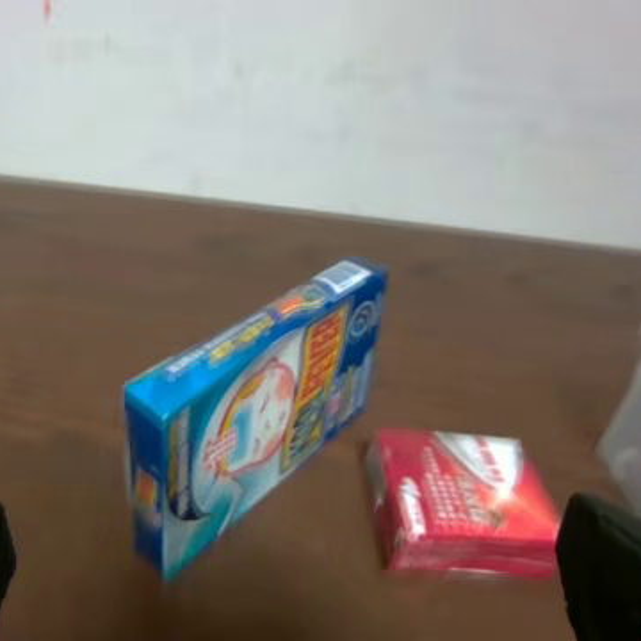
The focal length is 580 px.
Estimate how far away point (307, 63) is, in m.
0.539
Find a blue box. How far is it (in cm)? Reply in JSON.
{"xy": [237, 408], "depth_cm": 25.8}
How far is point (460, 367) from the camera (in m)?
0.428
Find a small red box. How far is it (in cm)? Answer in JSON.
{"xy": [467, 517], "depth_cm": 27.4}
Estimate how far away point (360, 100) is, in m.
0.557
